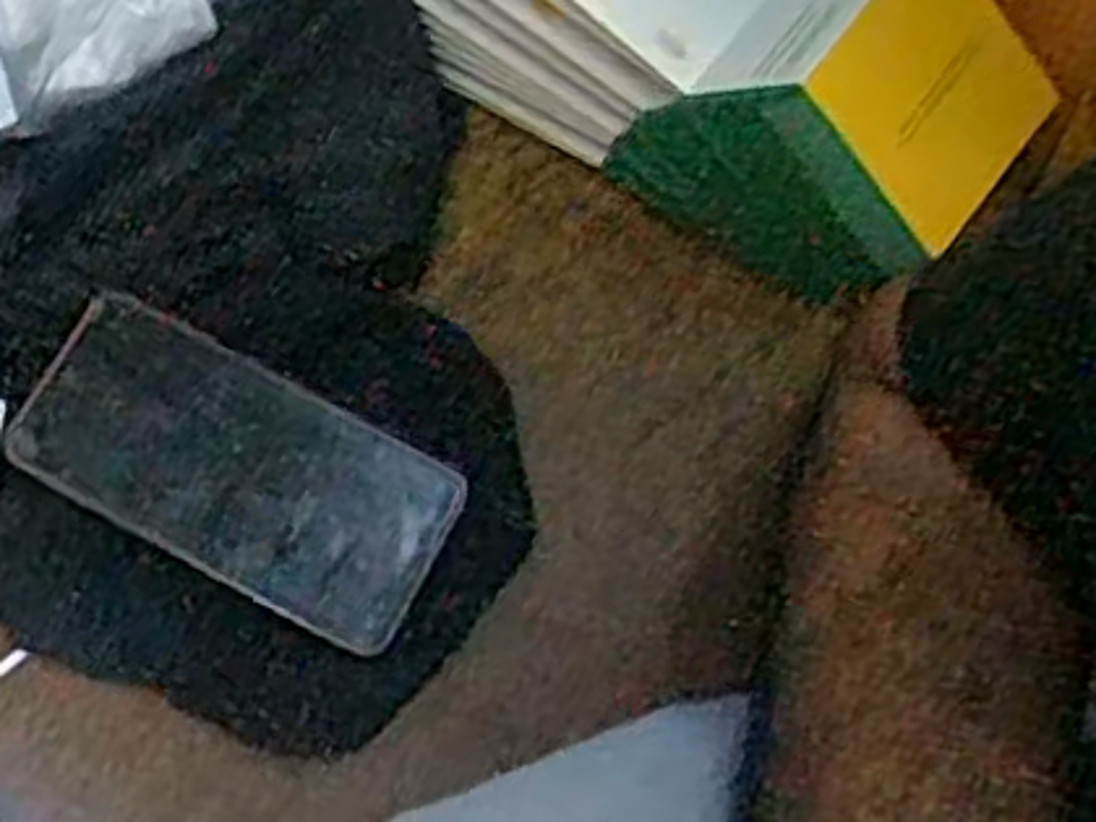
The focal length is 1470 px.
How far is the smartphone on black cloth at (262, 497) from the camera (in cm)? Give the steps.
Opposite edges: (43, 371), (426, 579)
Real size ≈ 16.3 cm
Size in pixels = √((426 - 43)² + (579 - 371)²) = 436 px
Distance from the camera = focal length × real size / size in pixels = 1470 × 16.3 / 436 = 55.0 cm
